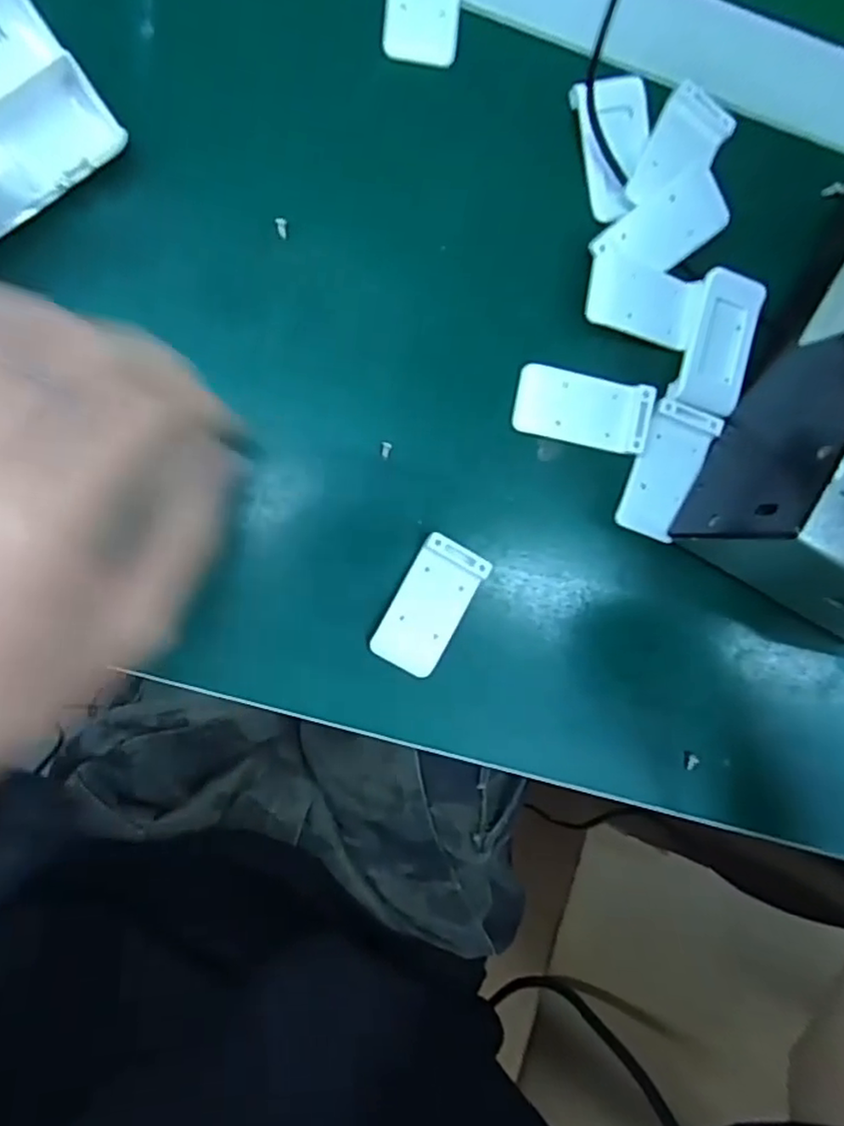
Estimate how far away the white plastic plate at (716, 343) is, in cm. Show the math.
Opposite edges: (741, 275), (698, 410)
Real span ≈ 5.9 cm
Span in the image = sqrt((741 - 698)^2 + (410 - 275)^2) = 142 px
Focal length ≈ 660 px
Depth = focal length * real span / span in the image = 660 * 5.9 / 142 = 27.4 cm
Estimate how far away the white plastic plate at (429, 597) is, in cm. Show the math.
Opposite edges: (463, 546), (394, 666)
Real span ≈ 5.7 cm
Span in the image = sqrt((463 - 394)^2 + (666 - 546)^2) = 138 px
Depth = focal length * real span / span in the image = 660 * 5.7 / 138 = 27.3 cm
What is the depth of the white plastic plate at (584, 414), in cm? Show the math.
Opposite edges: (515, 396), (649, 423)
Real span ≈ 5.7 cm
Span in the image = sqrt((649 - 515)^2 + (423 - 396)^2) = 137 px
Depth = focal length * real span / span in the image = 660 * 5.7 / 137 = 27.5 cm
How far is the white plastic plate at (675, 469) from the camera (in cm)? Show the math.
Opposite edges: (692, 407), (640, 534)
Real span ≈ 5.8 cm
Span in the image = sqrt((692 - 640)^2 + (534 - 407)^2) = 137 px
Depth = focal length * real span / span in the image = 660 * 5.8 / 137 = 27.9 cm
